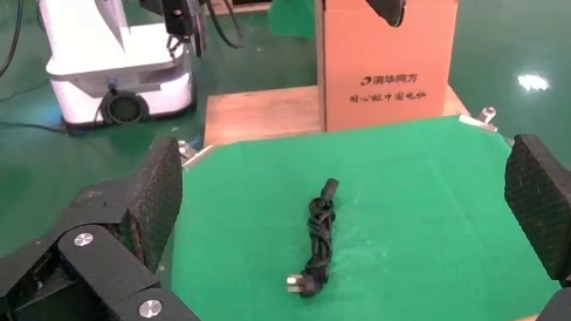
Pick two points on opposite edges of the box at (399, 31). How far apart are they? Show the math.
True size: about 38.8 cm
Opposite edges: (318, 31), (454, 31)
Apparent size = 454 - 318 = 136 px
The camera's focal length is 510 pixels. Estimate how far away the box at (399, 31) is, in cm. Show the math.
Depth = focal length * true size / apparent size = 510 * 38.8 / 136 = 145.5 cm
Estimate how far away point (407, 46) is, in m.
1.48
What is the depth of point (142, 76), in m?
2.07
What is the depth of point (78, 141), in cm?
203.4
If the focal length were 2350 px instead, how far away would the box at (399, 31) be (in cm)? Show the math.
Depth = focal length * true size / apparent size = 2350 * 38.8 / 136 = 670.4 cm
